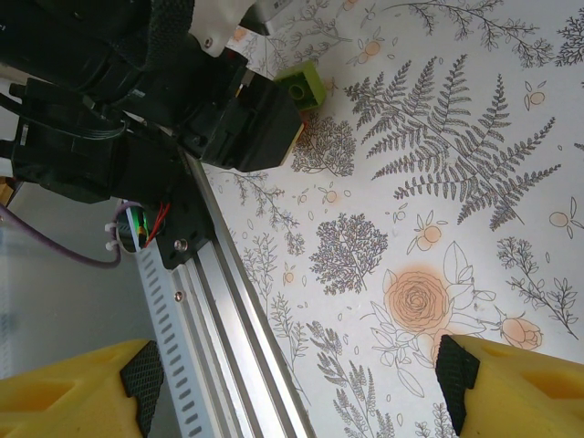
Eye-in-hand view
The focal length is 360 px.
A straight line from the spot at pixel 492,221 to the green lego at 303,84 would be 16.8 cm long.
The 3D distance between the spot at pixel 207,384 and the spot at pixel 339,119 comes to 25.5 cm.
Looking through the camera, the spot at pixel 339,119 is about 28.5 cm away.
Between the spot at pixel 492,221 and the green lego at 303,84, the one that lies farther from the camera is the green lego at 303,84.
The estimated depth of the spot at pixel 373,234 from the camera is 25.1 cm.
Relative to the camera, the spot at pixel 207,384 sits at a depth of 31.5 cm.
The z-distance from the camera to the spot at pixel 427,383 is 21.4 cm.
From where the picture was taken, the spot at pixel 350,316 is about 25.0 cm away.
